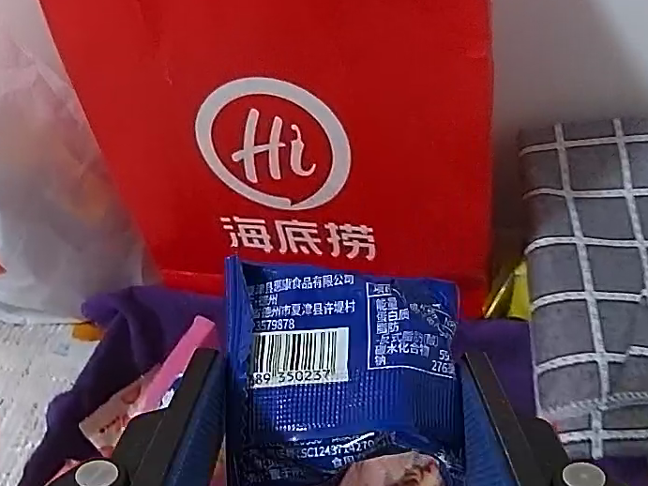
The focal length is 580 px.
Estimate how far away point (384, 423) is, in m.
0.10
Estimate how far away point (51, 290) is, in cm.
38.7
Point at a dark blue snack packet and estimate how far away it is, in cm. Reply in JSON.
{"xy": [341, 364], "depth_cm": 10.8}
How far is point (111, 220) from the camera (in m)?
0.39
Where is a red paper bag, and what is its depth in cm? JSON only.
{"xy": [279, 63], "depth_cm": 26.4}
